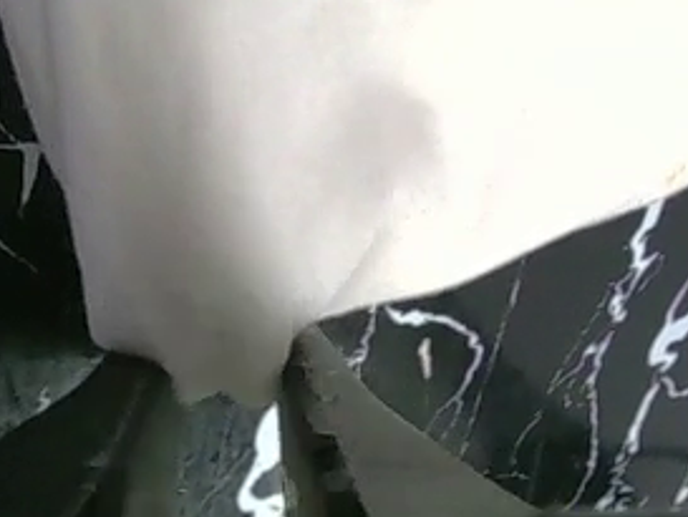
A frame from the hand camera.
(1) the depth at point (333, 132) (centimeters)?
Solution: It's roughly 13.6 centimeters from the lens.
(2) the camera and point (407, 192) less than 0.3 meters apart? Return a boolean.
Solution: true
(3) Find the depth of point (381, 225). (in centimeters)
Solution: 15.1 centimeters or so.
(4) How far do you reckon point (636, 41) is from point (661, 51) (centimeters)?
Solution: approx 0.7 centimeters
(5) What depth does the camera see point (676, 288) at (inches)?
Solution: I'd say 10.2 inches.
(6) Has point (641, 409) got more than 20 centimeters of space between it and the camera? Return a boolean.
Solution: true
